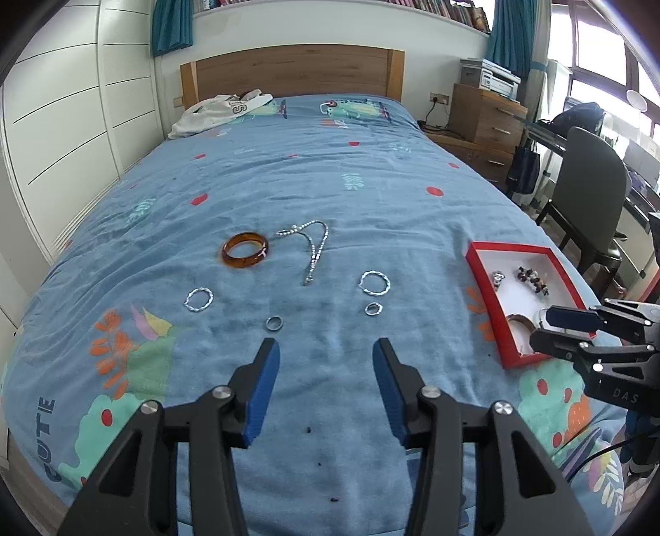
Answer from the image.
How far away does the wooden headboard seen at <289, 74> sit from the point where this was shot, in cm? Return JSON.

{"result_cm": 128.0}

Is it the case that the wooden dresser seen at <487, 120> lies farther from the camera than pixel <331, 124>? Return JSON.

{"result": true}

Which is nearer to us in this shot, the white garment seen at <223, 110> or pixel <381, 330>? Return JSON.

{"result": "pixel <381, 330>"}

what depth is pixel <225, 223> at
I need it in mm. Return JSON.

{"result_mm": 424}

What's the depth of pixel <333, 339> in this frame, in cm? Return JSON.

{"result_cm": 28.1}

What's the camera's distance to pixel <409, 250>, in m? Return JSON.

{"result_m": 0.381}

